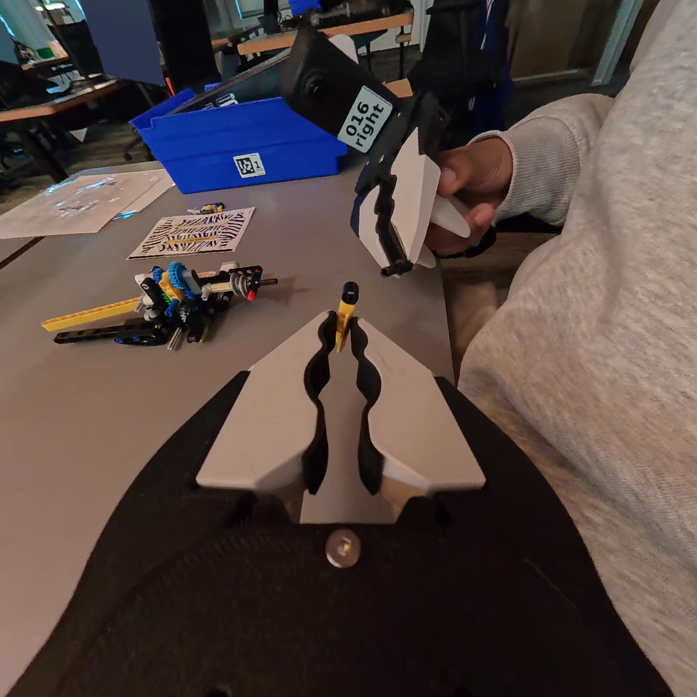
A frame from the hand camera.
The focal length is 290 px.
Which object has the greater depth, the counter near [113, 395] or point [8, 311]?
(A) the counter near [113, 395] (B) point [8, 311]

B

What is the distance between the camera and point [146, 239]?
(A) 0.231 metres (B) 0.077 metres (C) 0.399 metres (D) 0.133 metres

C

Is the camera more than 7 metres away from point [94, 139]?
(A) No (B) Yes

A

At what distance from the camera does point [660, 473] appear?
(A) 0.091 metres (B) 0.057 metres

A

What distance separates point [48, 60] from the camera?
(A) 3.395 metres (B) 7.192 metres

A

